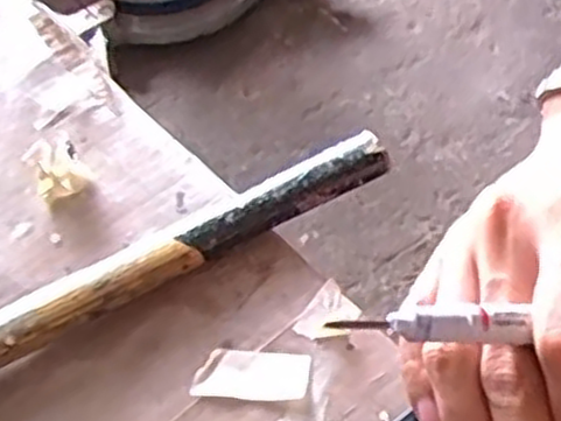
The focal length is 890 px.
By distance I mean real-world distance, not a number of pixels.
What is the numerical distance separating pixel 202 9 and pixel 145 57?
13.1 centimetres

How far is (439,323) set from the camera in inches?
8.88

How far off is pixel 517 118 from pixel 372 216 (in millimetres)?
318

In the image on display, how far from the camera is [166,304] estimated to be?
0.330m

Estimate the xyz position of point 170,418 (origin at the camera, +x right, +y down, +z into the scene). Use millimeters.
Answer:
(-37, 70, 302)

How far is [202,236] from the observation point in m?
0.331

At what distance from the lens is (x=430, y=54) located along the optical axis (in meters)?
1.513

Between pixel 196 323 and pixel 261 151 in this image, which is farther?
pixel 261 151

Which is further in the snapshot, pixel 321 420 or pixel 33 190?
pixel 33 190

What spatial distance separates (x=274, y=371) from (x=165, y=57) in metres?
1.292

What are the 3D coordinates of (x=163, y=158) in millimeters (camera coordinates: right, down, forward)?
(-48, -22, 376)

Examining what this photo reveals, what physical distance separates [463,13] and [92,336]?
4.453 ft

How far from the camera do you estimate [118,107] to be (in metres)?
0.395

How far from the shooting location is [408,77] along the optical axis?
1488 millimetres

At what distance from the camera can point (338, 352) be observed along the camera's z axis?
30.6cm

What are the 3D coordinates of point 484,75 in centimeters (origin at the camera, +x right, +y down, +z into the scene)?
(34.1, -22.7, 146.9)

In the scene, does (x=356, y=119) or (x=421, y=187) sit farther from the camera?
(x=356, y=119)

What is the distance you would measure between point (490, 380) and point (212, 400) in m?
0.101

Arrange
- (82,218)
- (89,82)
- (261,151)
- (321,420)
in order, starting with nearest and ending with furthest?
(321,420) < (82,218) < (89,82) < (261,151)

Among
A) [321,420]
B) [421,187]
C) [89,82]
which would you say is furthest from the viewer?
[421,187]

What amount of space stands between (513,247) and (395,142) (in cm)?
118.9

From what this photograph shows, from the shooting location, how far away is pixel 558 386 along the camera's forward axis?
226 mm

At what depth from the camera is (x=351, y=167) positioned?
33.9 centimetres
